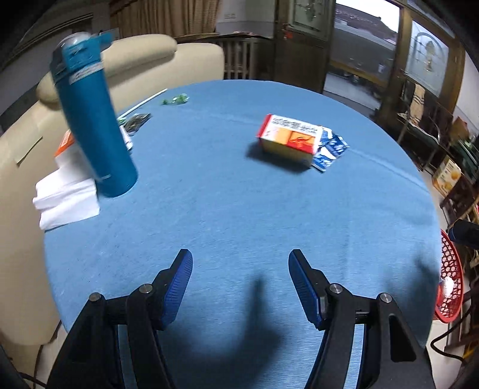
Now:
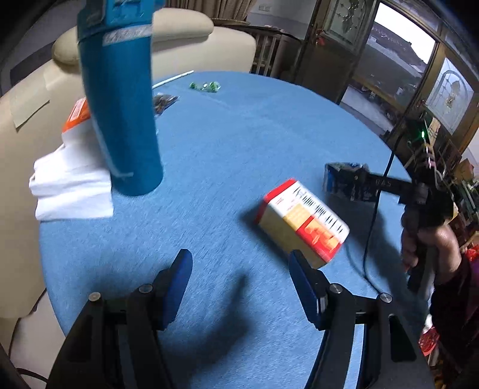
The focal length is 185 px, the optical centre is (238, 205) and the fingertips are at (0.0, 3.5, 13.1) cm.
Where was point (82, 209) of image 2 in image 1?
[75, 212]
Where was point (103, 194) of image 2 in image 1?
[90, 197]
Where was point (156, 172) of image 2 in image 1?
[130, 173]
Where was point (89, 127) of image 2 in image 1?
[76, 149]
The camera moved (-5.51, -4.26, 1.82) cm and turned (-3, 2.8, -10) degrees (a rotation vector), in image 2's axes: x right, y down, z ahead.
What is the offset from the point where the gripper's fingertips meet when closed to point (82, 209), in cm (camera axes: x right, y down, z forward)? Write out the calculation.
In image 1: (75, 212)
Lens distortion: too large to triangulate
Depth ≈ 15.0 cm
Right of the camera ≈ -17.4 cm
Down from the camera ≈ 0.5 cm
From the fingertips = (right, down, depth) − fingertips = (-17.4, 0.5, 15.0) − (0.0, 3.5, 13.1) = (-17.4, -3.0, 1.9) cm
If I closed now, would that point be between the fingertips? no
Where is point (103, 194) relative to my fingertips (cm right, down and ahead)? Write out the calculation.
In image 1: (90, 197)
Lens distortion: too large to triangulate
Depth ≈ 15.6 cm
Right of the camera ≈ -14.3 cm
Down from the camera ≈ -1.2 cm
From the fingertips = (right, down, depth) − fingertips = (-14.3, -1.2, 15.6) − (0.0, 3.5, 13.1) = (-14.3, -4.7, 2.5) cm
If I closed now, would that point be between the fingertips? no
